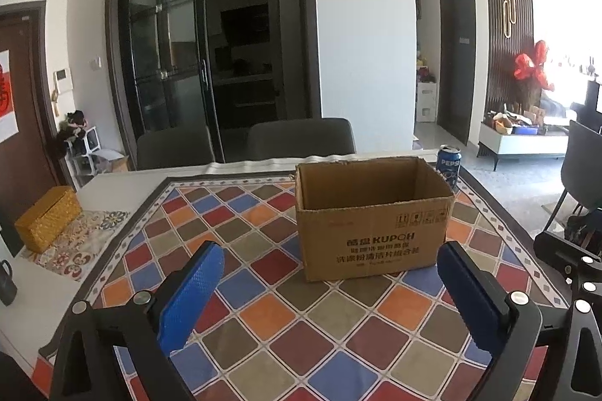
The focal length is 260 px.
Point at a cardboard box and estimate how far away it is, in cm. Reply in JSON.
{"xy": [367, 216], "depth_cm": 34.5}
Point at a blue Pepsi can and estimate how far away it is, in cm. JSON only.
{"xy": [448, 162], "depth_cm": 59.9}
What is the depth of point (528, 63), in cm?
193.3
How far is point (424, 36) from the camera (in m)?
3.569
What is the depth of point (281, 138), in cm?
88.6
